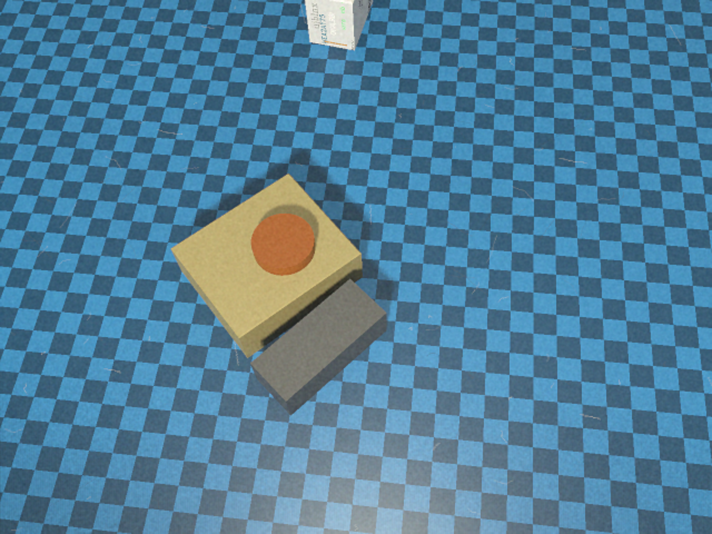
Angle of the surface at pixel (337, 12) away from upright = 0°
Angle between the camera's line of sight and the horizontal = 62°
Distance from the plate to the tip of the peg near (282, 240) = 0.6 centimeters
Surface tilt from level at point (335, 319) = 0°
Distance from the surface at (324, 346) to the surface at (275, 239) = 4.9 centimeters
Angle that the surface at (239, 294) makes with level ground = 0°
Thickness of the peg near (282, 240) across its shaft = 2.6 centimeters
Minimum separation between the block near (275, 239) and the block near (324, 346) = 0.5 centimeters
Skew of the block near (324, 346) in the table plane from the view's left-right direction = 43°
